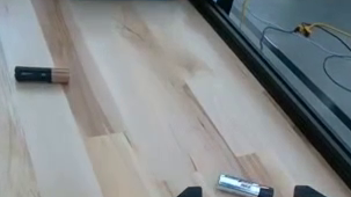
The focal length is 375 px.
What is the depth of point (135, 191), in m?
0.30
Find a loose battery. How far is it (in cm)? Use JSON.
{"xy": [246, 189], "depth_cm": 32.7}
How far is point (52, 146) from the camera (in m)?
0.31
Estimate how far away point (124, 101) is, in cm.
37.7
